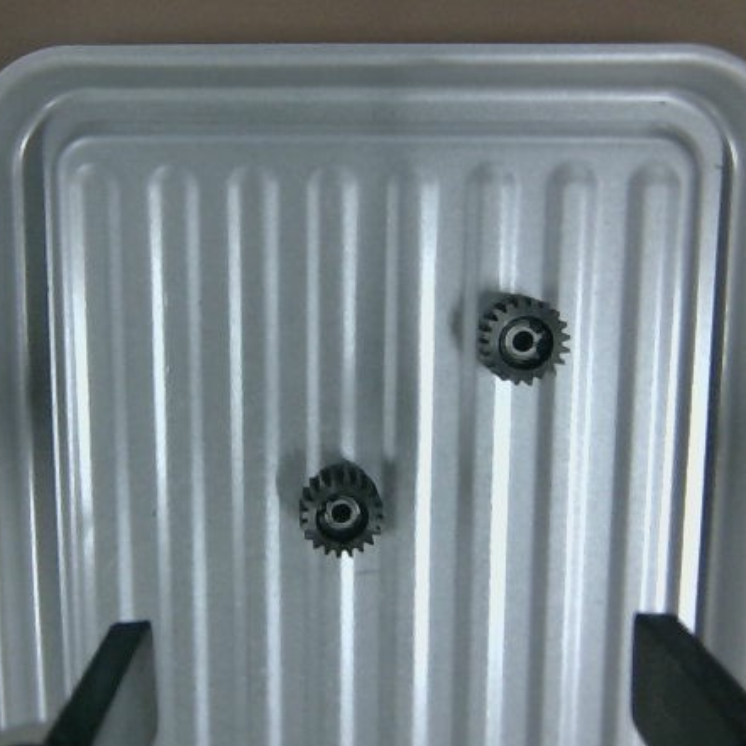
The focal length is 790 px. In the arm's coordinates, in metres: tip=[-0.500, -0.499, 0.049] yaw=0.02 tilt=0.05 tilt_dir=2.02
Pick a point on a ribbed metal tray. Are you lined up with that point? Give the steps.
Ribbed metal tray: at (22, 369)
Where the gripper would land: (380, 558)
Offset right in the picture ≈ -0.095 m
Offset up in the picture ≈ 0.053 m
Picture right, in the arm's axes = (cos(yaw), sin(yaw)) = (cos(0.02), sin(0.02)) = (1.000, 0.020)
Picture up, in the arm's axes = (-sin(yaw), cos(yaw)) = (-0.020, 1.000)
Move = offset right · picture right + offset up · picture up = -0.095 · (1.000, 0.020) + 0.053 · (-0.020, 1.000) = (-0.096, 0.051) m
Goal = tip + move = (-0.500, -0.499) + (-0.096, 0.051) = (-0.596, -0.448) m
Distance to move = √((-0.096)² + 0.051²) = 0.109 m
Lined up (within 0.02 m)? 0.109 ≥ 0.02, so no
